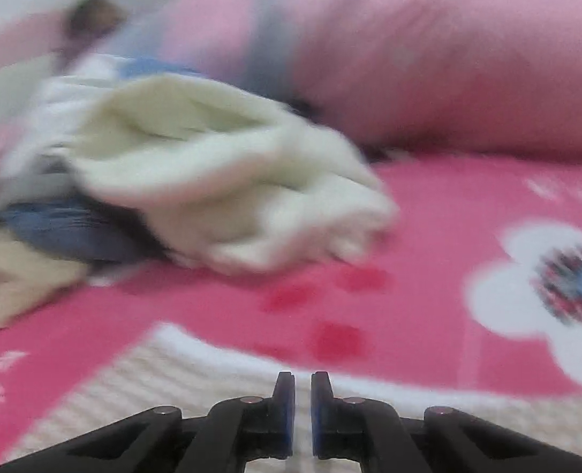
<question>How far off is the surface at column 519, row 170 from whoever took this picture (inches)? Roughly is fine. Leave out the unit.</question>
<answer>20</answer>
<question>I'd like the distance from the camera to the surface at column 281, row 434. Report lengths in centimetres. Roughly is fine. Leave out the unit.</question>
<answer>9</answer>
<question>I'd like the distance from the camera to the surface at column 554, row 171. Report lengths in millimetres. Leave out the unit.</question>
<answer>497</answer>
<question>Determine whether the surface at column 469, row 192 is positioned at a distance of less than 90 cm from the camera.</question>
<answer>yes</answer>
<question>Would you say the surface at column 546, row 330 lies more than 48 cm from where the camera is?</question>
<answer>no</answer>
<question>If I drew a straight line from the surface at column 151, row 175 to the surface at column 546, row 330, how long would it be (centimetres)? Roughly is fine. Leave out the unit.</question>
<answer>39</answer>
